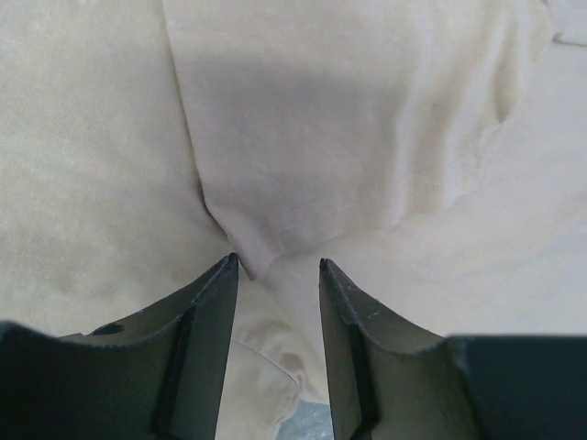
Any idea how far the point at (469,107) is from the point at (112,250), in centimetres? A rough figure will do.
19 cm
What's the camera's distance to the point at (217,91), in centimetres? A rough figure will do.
14 cm
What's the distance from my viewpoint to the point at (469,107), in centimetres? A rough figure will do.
20 cm
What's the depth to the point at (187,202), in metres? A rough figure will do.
0.15 m
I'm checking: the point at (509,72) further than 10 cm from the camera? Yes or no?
yes
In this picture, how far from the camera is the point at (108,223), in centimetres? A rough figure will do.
14 cm
